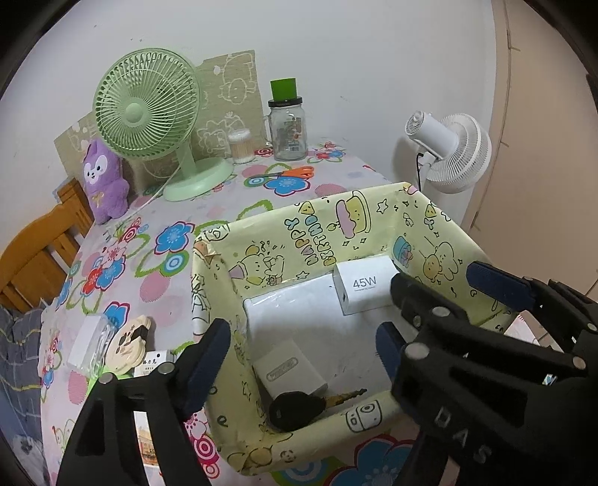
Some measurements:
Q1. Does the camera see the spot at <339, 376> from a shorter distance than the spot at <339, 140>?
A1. yes

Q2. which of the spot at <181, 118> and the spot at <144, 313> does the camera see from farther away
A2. The farther one is the spot at <181, 118>.

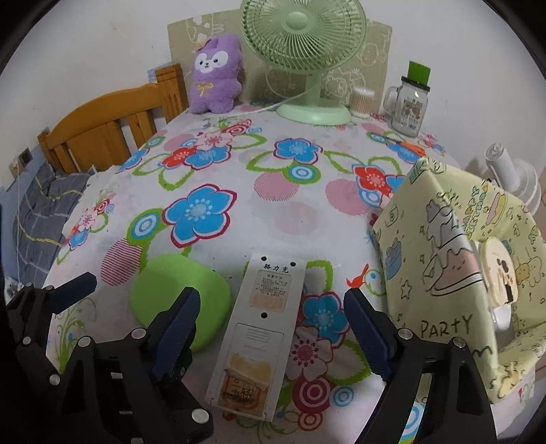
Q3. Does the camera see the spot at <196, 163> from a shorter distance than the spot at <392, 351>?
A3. no

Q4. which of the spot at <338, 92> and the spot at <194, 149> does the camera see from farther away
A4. The farther one is the spot at <338, 92>.

